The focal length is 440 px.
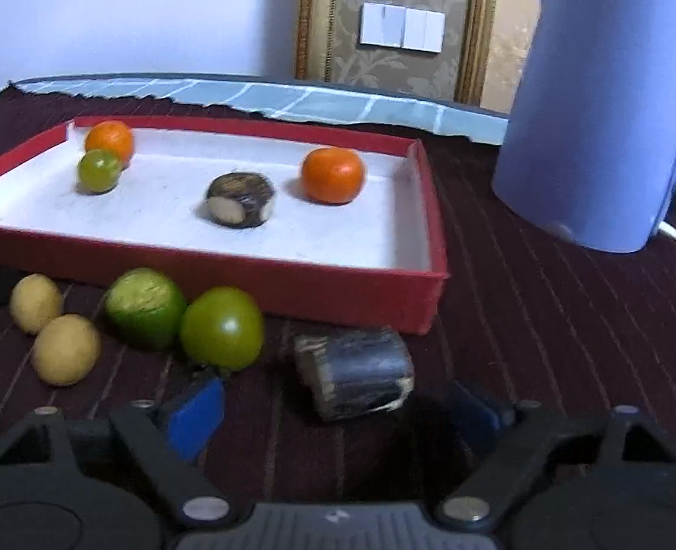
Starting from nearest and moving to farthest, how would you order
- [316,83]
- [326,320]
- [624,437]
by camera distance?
[624,437], [326,320], [316,83]

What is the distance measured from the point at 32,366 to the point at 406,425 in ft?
0.53

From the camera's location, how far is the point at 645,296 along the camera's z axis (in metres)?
0.24

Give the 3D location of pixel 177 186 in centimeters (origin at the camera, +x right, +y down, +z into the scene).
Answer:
(-11.7, -6.4, 30.6)

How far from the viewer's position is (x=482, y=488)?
62mm

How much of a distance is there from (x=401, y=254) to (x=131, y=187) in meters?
0.20

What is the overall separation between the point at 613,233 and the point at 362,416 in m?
0.24

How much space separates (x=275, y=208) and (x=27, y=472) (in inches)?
9.49

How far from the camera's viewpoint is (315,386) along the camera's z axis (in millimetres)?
133

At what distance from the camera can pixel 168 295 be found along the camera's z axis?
0.17m

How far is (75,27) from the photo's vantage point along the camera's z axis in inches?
32.69

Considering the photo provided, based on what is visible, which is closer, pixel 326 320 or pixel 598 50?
pixel 326 320

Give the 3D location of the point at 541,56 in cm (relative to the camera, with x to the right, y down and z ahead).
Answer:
(15.3, -16.2, 27.8)

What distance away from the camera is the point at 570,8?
0.24 meters

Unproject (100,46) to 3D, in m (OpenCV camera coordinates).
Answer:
(-0.579, -0.556, 0.869)

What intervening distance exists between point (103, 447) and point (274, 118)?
1.374ft

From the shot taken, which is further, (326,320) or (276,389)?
(326,320)

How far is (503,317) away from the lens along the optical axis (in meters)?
0.21

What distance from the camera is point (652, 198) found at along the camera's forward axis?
0.896 ft

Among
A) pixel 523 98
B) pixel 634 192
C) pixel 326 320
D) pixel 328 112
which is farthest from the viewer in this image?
pixel 328 112

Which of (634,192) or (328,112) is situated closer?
(634,192)

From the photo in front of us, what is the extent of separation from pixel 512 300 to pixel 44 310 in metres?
0.23

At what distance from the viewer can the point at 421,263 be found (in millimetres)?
226
